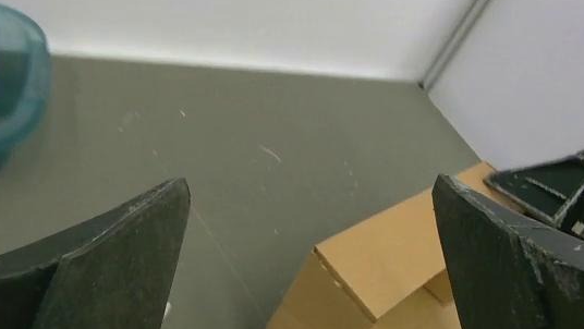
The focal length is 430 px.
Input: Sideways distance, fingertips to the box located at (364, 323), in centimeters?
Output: 3.5 cm to the right to line up with the box located at (364, 323).
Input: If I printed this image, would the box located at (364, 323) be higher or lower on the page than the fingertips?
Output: In the image, the box located at (364, 323) appears lower than the fingertips.
